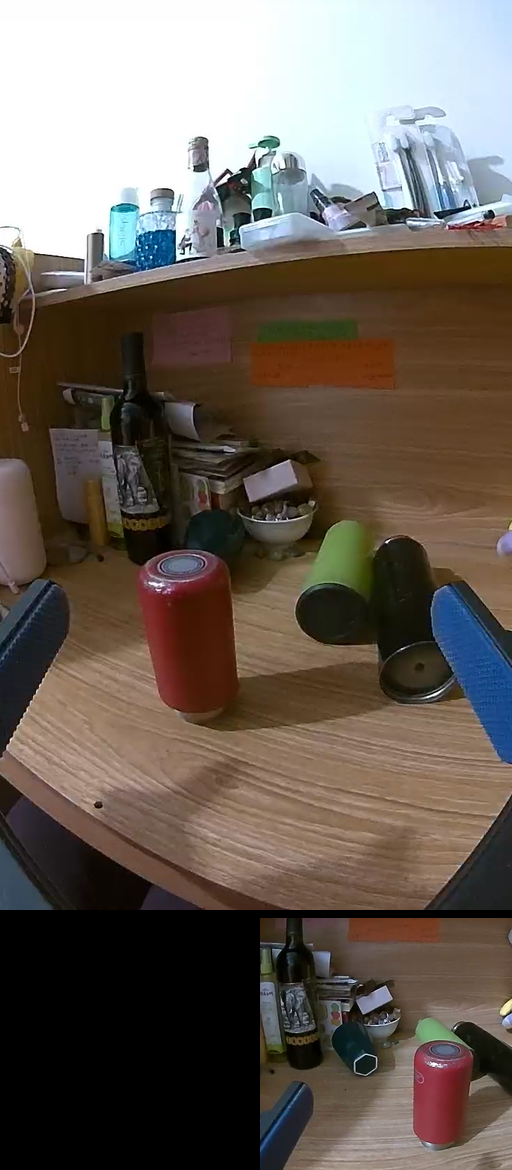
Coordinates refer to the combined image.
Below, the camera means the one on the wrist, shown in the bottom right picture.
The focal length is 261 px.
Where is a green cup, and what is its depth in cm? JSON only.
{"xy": [434, 1033], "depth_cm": 48.1}
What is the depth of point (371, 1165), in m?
0.25
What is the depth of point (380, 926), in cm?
56.4
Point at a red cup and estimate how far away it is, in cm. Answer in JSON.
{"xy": [442, 1094], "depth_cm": 24.5}
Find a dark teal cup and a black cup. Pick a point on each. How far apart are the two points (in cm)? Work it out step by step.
Dark teal cup: pixel (354, 1049), depth: about 41.9 cm
Black cup: pixel (495, 1060), depth: about 40.2 cm
Difference across the image: about 23.2 cm
Depth difference = 41.9 - 40.2 = 1.7 cm
Straight-line distance = sqrt(difference across the image^2 + depth difference^2) = sqrt(23.2^2 + 1.7^2) = 23.3 cm
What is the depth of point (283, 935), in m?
0.53
